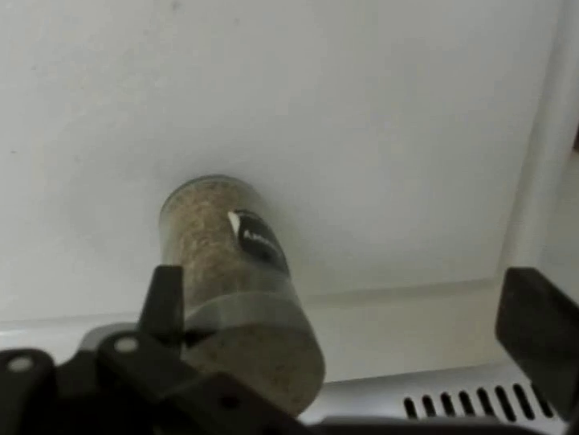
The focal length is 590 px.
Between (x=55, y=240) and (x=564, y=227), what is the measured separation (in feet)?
0.86

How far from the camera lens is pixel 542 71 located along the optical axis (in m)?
0.24

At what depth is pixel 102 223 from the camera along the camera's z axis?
9.06 inches

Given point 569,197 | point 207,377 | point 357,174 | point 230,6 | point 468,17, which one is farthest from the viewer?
point 569,197

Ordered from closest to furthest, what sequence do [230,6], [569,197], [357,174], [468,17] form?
1. [230,6]
2. [468,17]
3. [357,174]
4. [569,197]

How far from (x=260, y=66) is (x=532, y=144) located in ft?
0.40

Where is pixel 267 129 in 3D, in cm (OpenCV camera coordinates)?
(-0.9, -3.3, 22.6)

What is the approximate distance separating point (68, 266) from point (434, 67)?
0.540 ft

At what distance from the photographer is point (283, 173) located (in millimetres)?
237

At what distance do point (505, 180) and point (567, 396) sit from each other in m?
0.14

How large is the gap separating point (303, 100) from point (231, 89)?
0.03 meters

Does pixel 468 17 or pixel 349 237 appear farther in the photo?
pixel 349 237

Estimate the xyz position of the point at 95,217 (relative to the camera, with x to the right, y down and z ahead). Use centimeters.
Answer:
(-7.7, 0.0, 22.8)

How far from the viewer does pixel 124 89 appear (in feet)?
0.68

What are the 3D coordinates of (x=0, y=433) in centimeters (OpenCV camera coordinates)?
(-4.4, 3.3, 8.5)

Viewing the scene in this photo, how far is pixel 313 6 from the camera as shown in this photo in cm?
20.8

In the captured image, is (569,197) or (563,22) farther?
(569,197)

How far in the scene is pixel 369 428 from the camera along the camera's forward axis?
0.316 feet

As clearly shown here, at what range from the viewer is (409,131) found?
0.788ft

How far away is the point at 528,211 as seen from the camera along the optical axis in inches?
10.73

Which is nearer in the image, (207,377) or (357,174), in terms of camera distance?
(207,377)

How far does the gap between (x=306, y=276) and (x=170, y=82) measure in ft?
0.35

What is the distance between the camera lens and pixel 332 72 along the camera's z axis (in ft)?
0.72
